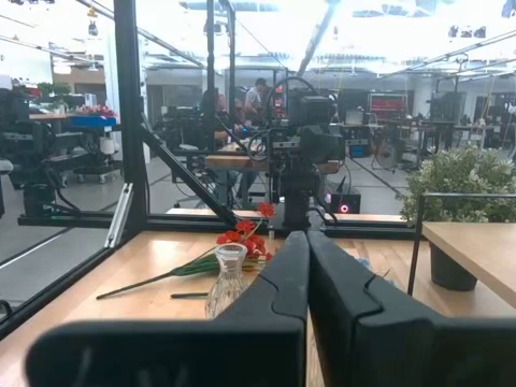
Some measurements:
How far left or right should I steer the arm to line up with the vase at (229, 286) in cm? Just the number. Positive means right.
-6.4
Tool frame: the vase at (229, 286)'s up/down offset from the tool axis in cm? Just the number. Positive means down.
18.5
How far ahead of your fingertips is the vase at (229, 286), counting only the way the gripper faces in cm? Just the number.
23.9
